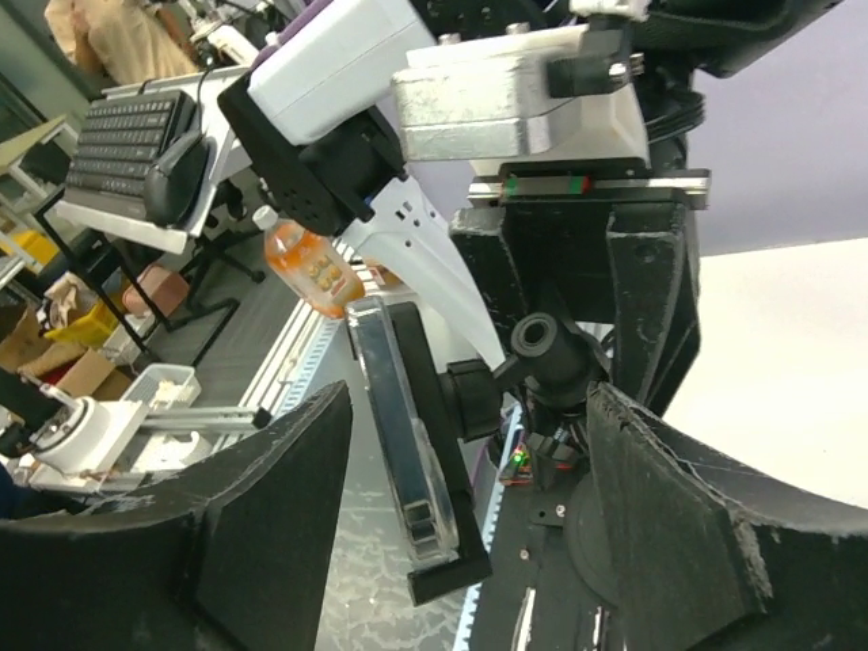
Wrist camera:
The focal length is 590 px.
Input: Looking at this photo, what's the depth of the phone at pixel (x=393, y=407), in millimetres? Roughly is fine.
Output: 154
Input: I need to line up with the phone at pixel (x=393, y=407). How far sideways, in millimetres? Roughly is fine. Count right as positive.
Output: -19
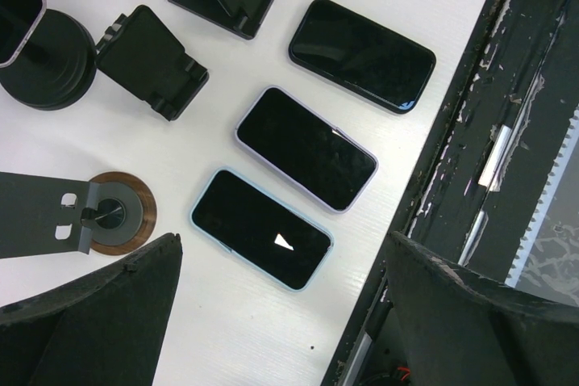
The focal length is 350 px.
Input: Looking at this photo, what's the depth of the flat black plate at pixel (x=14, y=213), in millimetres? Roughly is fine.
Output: 271
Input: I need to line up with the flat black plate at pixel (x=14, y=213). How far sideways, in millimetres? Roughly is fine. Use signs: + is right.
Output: -210
